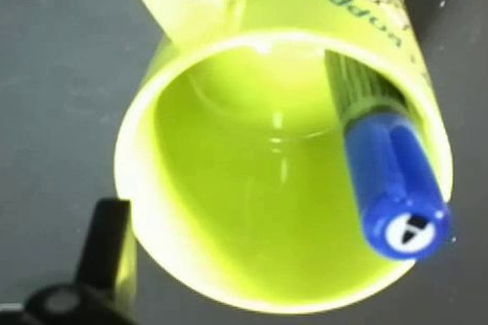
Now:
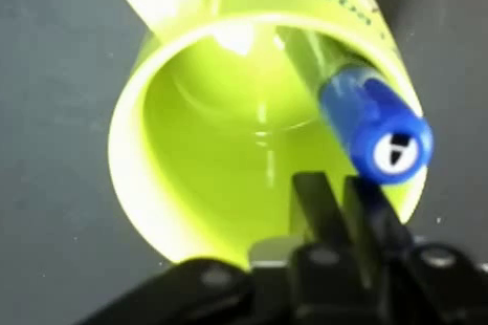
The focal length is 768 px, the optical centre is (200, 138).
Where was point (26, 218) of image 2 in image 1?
[31, 207]
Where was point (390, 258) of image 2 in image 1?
on the gripper
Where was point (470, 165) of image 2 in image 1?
out of view
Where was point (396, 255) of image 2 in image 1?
on the gripper
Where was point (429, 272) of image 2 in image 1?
on the gripper
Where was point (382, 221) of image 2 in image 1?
on the gripper
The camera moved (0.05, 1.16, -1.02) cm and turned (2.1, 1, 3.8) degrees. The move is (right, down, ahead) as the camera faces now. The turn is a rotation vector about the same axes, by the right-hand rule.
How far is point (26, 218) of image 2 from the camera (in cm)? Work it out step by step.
Same point in image 1: (31, 207)
Lens distortion: small
Without the rotation = (31, 207) rotated by (-2.1, -1, -3.8) degrees = (22, 247)
Parallax in y = 247 − 218 = 29 px
Pixels from centre = 247 − 138 = 109 px
Depth = (focal length × move down − pixels from centre × move ahead) / parallax = (768 × 1.16 − 109 × (-1.02)) / 29 = (890.88 − (-111.18)) / 29 = 1002.06 / 29 = 34.6 cm
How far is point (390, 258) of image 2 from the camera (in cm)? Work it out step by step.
Same point in image 1: it moves with the camera, so can't triangulate
Estimated depth ≈ 13.7 cm
